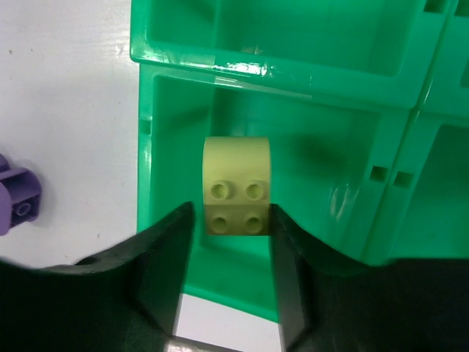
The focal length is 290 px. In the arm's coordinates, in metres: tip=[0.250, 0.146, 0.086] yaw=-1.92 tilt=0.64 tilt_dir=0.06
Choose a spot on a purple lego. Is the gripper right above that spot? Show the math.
Purple lego: pixel (20, 186)
Spot straight below the gripper: (230, 210)
Error right in the image: about -0.225 m
Error up in the image: about -0.026 m (as if seen from straight overhead; perspective puts the point's pixel above the landing spot)
Image right, in the arm's axes = (cos(yaw), sin(yaw)) = (cos(-1.92), sin(-1.92)) = (-0.342, -0.940)
Image up, in the arm's axes = (-sin(yaw), cos(yaw)) = (0.940, -0.342)
Move = error right * image right + error up * image up = -0.225 * (-0.342, -0.940) + (-0.026) * (0.940, -0.342) = (0.053, 0.220) m
Target = tip + move = (0.250, 0.146) + (0.053, 0.220) = (0.303, 0.366) m
Distance to move = sqrt(0.053^2 + 0.220^2) = 0.226 m
Lined up (within 0.02 m)? 0.226 >= 0.02, so no
